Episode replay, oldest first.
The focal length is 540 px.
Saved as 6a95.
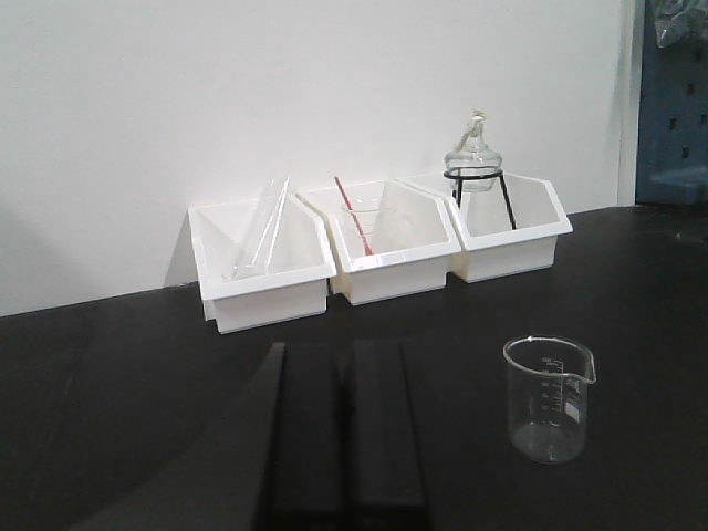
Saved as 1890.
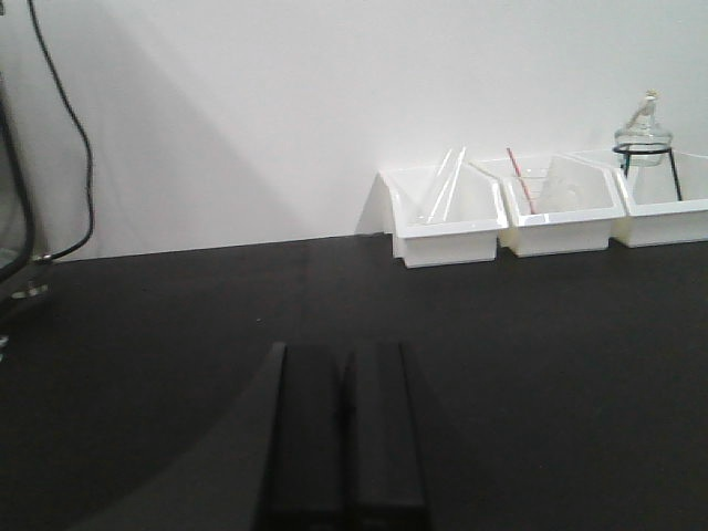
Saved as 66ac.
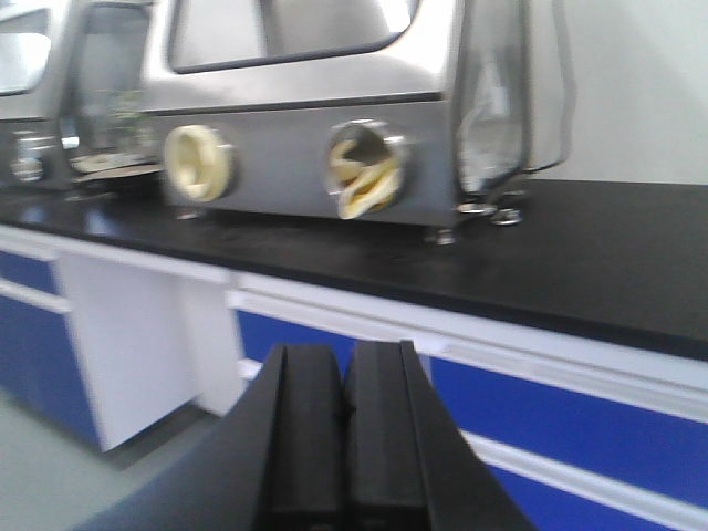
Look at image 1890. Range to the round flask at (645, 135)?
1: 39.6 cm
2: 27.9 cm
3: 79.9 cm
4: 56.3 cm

3

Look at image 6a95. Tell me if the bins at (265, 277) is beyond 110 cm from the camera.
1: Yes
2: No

2

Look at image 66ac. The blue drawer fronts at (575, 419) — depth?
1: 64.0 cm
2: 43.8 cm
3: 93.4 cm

1

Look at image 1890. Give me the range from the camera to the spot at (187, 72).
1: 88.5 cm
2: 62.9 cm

1

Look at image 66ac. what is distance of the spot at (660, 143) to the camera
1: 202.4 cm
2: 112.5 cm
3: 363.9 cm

2

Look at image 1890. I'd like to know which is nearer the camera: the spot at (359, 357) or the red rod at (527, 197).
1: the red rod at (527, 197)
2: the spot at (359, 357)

2

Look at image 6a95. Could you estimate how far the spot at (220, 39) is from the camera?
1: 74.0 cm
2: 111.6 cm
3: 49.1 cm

1

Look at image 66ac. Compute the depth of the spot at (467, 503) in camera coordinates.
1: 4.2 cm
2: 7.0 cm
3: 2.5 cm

2

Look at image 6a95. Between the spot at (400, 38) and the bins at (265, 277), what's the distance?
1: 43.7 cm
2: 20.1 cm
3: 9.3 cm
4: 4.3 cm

1

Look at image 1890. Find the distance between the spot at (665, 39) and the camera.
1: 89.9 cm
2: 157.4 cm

1

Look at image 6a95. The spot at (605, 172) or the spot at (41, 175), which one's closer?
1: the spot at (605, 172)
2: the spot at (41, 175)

2

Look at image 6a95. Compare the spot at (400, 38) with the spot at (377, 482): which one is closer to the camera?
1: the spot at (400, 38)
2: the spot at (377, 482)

2

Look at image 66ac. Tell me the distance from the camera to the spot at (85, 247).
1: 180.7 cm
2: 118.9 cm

2

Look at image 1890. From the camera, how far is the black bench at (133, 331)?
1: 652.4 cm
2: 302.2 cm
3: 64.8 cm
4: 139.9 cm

3

